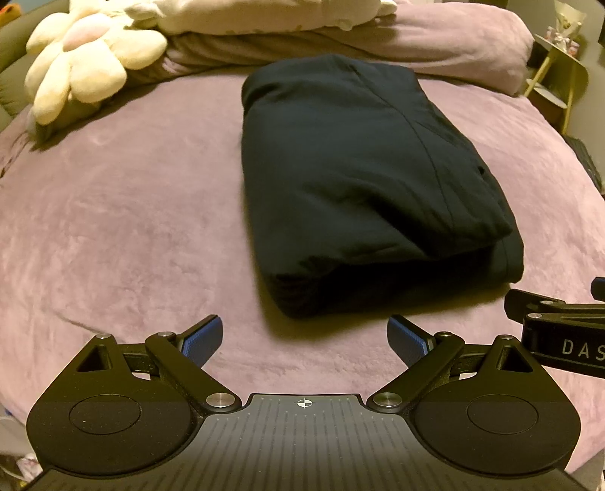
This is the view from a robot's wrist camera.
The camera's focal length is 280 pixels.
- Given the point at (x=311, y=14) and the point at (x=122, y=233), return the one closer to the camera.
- The point at (x=122, y=233) is in front.
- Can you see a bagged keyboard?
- No
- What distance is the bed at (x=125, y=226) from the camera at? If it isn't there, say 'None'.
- The camera is 32.5 centimetres from the bed at (x=125, y=226).
